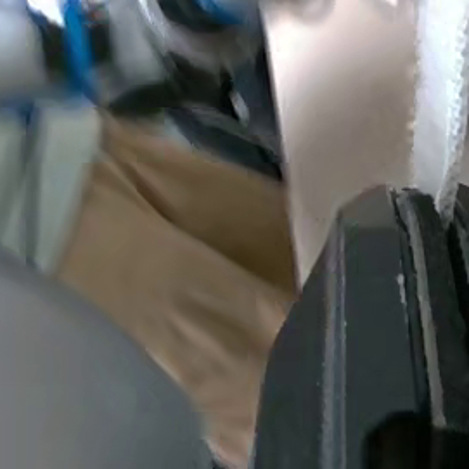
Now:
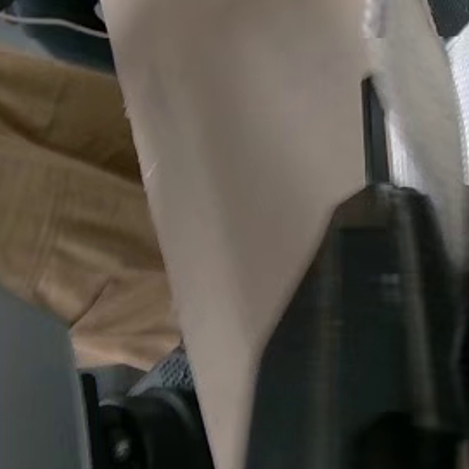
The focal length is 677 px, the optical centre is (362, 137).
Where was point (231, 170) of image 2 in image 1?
hidden
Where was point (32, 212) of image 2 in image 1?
[159, 285]
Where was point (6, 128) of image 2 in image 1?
[152, 206]
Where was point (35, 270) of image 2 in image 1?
[150, 340]
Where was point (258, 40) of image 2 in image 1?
hidden
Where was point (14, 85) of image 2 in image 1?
[166, 169]
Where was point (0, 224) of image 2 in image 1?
[131, 291]
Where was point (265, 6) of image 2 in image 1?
hidden
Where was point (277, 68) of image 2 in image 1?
hidden
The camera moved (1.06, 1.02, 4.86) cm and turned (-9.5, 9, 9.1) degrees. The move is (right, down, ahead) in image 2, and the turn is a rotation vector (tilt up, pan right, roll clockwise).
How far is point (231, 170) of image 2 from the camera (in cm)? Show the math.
Same point in image 1: hidden, so can't triangulate
Estimated depth ≈ 23.2 cm
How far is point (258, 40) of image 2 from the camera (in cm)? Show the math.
Same point in image 1: hidden, so can't triangulate
Estimated depth ≈ 24.3 cm
